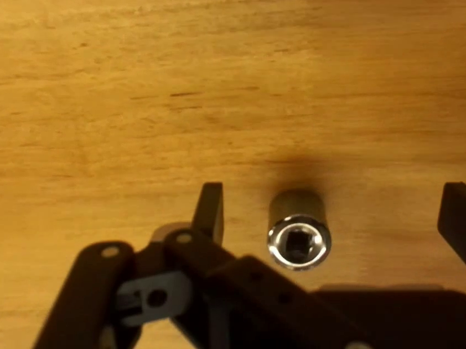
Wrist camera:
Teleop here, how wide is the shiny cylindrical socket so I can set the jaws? About 2.5 cm.
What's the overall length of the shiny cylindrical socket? About 3.6 cm.
